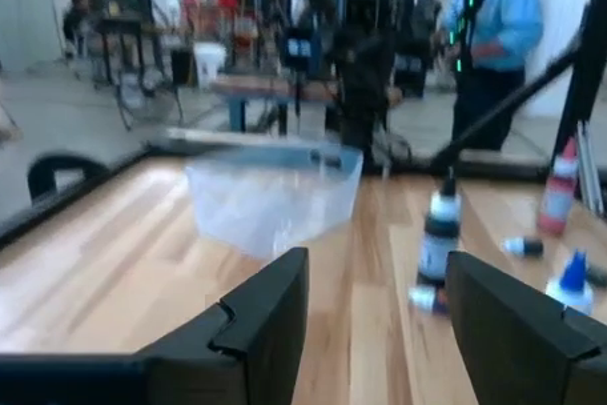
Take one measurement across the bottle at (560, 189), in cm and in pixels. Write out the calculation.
Real size ≈ 12.9 cm
Endpoints: (550, 232), (573, 137)
Size in pixels = √((573 − 550)² + (232 − 137)²) = 98 px
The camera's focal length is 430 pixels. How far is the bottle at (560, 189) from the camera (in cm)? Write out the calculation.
Depth = focal length × real size / size in pixels = 430 × 12.9 / 98 = 56.6 cm
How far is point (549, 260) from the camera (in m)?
0.511
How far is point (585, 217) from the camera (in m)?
0.646
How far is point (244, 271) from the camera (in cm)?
44.8
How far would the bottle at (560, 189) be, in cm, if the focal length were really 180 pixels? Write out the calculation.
Depth = focal length × real size / size in pixels = 180 × 12.9 / 98 = 23.7 cm
